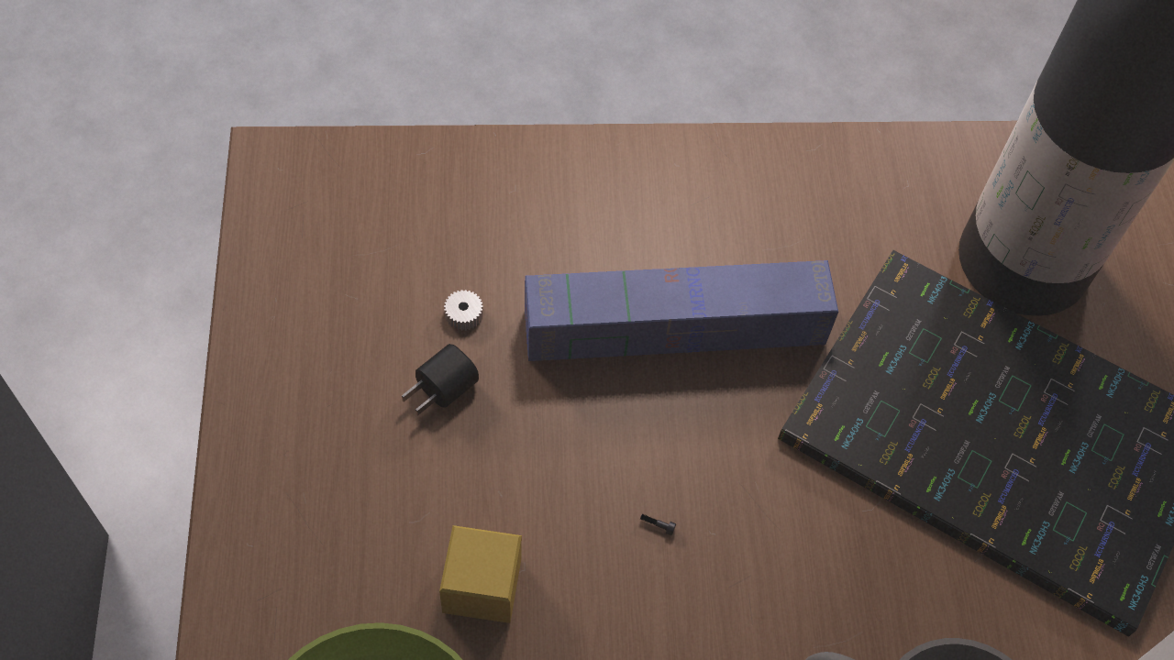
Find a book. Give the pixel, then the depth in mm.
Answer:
[1000, 438], 845 mm

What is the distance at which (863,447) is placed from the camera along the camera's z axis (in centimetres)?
83.8

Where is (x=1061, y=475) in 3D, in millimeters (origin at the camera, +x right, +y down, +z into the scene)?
(284, 87, 834)

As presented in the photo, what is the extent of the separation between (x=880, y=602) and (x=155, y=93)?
143.8 centimetres

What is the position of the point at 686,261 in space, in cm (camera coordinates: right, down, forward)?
(6.5, -4.5, 91.4)

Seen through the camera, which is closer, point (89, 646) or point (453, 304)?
point (453, 304)

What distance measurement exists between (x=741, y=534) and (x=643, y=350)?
0.132 m

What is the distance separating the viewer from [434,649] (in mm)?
748

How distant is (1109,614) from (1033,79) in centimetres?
136.4

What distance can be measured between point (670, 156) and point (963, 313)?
224mm

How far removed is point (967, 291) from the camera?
35.31 inches

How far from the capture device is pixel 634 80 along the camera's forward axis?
1.970 meters

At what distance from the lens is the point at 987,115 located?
1967 millimetres

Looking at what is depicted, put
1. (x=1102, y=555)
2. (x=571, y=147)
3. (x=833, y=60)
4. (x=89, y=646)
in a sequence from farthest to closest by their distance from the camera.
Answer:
(x=833, y=60) → (x=89, y=646) → (x=571, y=147) → (x=1102, y=555)

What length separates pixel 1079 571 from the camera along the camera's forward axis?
804 millimetres

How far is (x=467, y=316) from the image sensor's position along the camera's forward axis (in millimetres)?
874

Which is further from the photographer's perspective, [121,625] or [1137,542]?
[121,625]

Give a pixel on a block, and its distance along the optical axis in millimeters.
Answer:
(481, 574), 759 millimeters

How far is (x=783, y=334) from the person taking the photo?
2.850 feet
